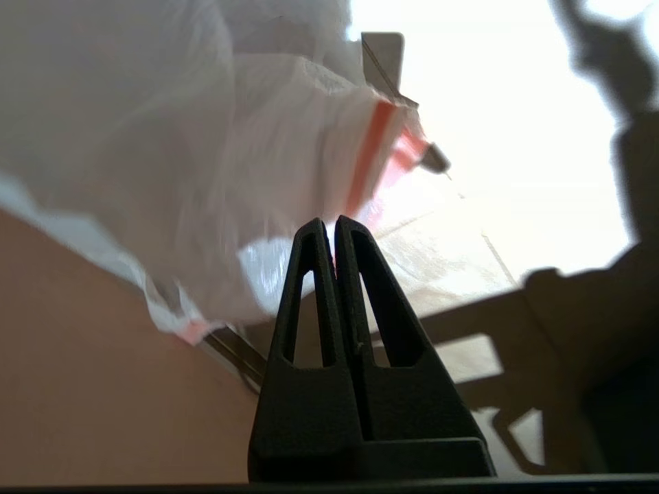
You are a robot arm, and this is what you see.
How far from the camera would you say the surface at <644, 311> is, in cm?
It's 43.5 cm away.
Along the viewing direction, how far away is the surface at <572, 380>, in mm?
It's about 501 mm away.
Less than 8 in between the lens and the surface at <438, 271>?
no
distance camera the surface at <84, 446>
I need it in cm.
32.3 cm from the camera.
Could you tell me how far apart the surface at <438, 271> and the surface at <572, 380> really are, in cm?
About 20.0 cm apart.
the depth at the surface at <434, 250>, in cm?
Estimated at 44.2 cm.
